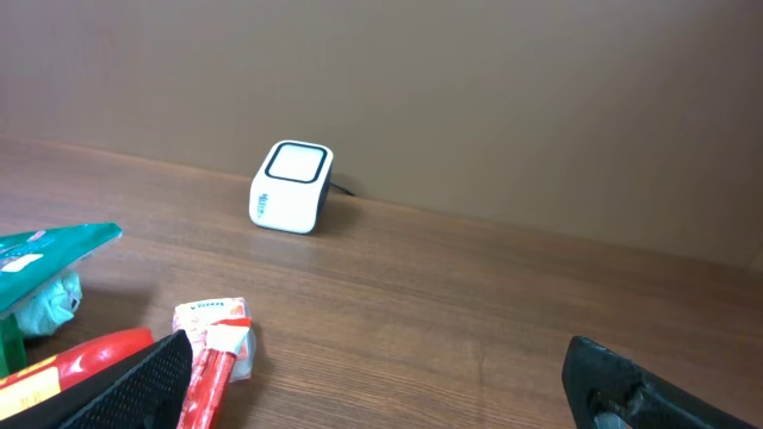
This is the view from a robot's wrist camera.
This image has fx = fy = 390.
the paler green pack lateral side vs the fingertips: Left.
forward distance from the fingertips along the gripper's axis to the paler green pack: 17.3 cm.
